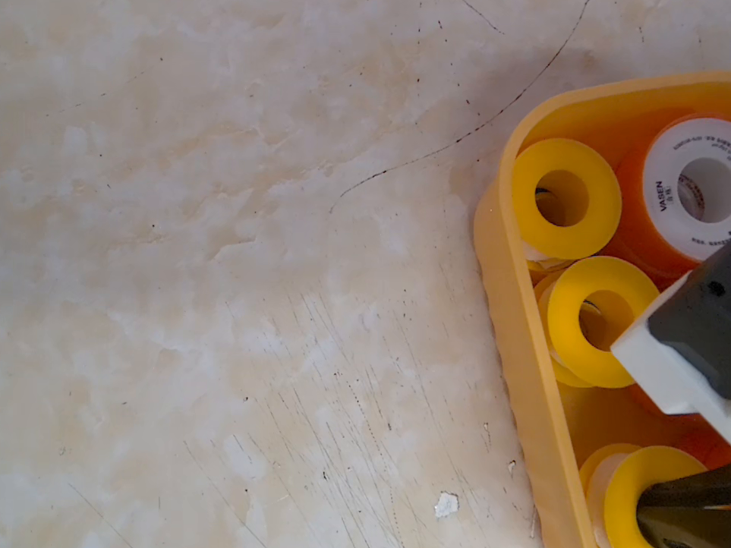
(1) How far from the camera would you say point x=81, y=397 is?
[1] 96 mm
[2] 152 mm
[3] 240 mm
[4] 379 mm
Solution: 3
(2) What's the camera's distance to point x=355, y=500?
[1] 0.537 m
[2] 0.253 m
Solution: 2
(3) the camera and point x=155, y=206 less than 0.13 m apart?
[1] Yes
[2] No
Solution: 2
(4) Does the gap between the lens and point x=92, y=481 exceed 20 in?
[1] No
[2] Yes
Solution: 1
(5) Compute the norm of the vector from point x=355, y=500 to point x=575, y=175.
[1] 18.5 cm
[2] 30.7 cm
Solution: 1
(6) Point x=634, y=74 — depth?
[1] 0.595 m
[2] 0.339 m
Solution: 2
